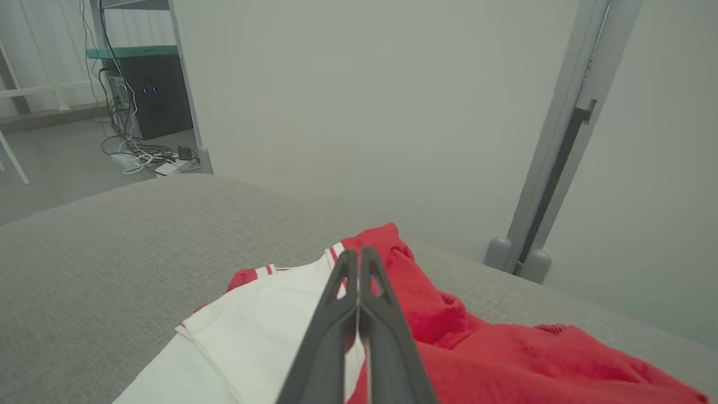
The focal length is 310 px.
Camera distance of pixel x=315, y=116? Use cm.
74.0 cm.

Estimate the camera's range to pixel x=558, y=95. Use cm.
48.4 cm.

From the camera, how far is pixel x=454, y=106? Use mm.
569 mm.

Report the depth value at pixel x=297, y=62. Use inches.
28.2 in.

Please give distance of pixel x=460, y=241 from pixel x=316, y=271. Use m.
0.475 m.

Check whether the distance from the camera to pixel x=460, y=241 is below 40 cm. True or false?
False.

